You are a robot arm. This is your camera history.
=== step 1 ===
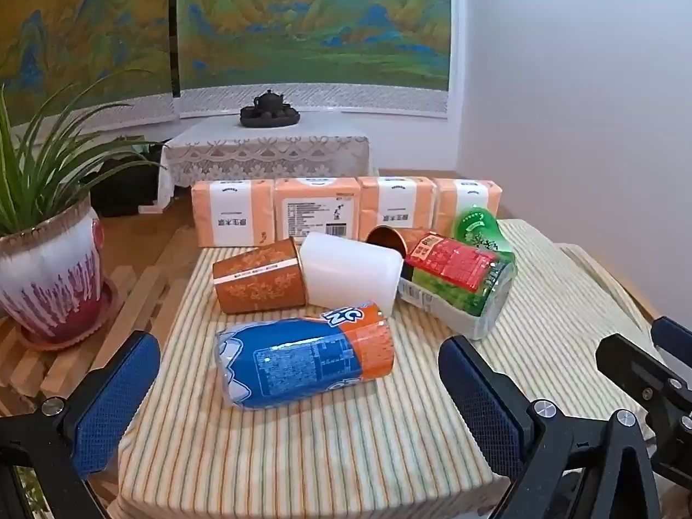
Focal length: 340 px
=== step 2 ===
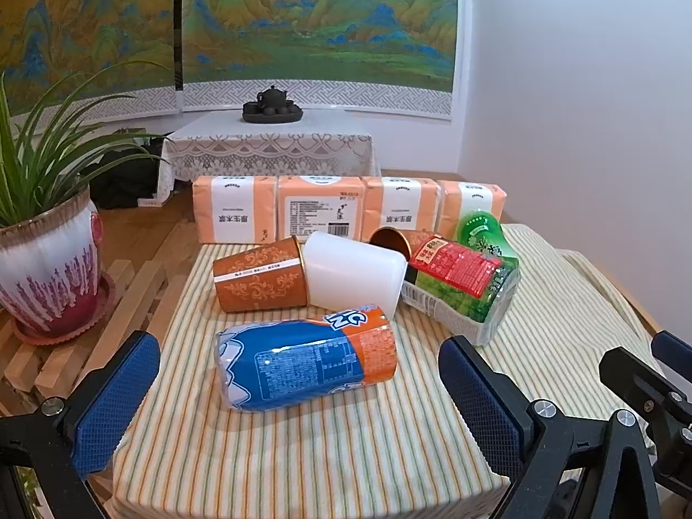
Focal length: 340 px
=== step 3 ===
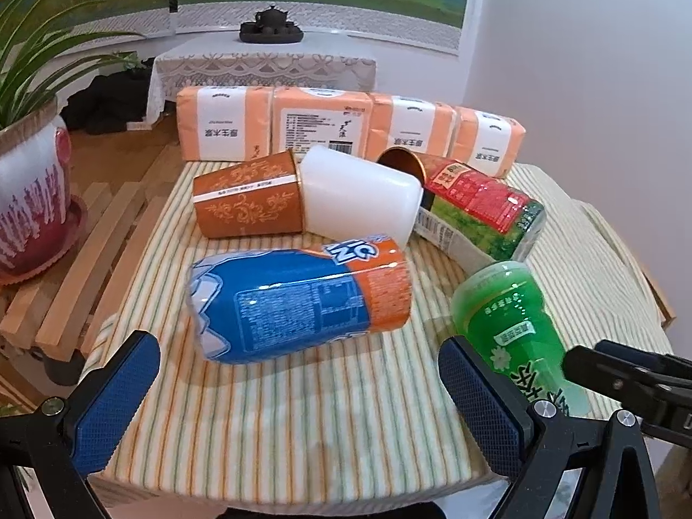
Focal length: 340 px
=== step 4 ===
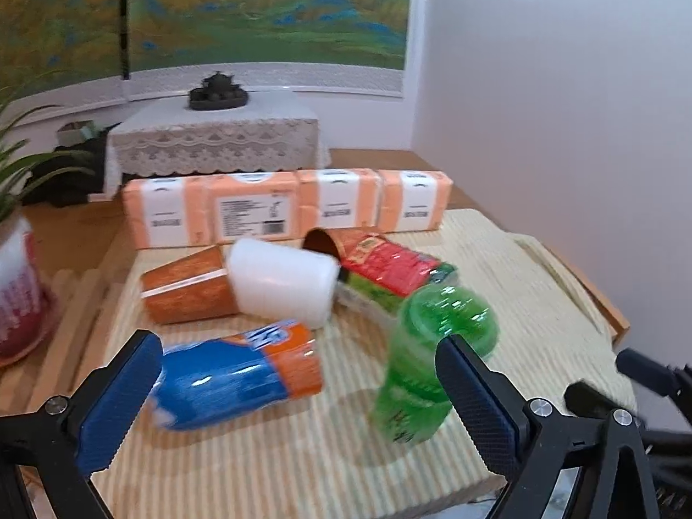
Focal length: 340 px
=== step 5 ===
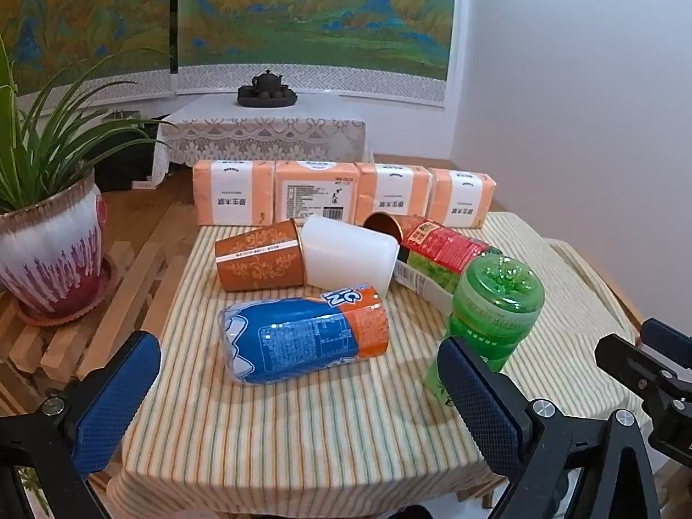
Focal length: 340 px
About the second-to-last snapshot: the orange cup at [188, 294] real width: 6.1 centimetres
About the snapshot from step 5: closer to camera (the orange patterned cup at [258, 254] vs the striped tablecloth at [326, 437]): The striped tablecloth
